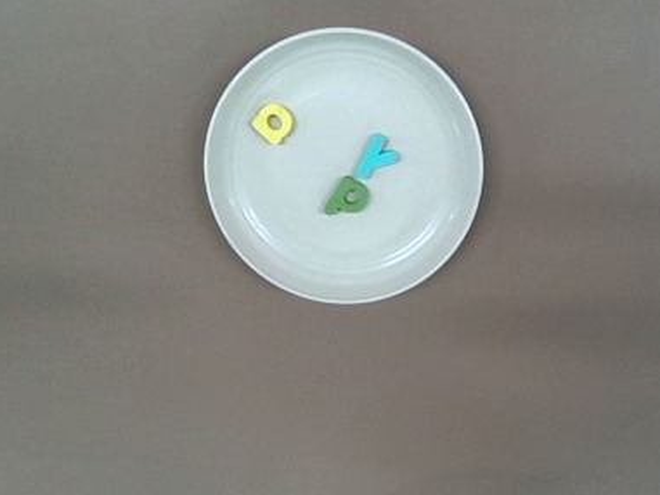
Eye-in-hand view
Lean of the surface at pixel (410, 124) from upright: 87°
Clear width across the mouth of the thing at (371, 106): 18.4 centimeters
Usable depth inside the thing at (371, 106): 1.8 centimeters
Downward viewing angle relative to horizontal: 72°
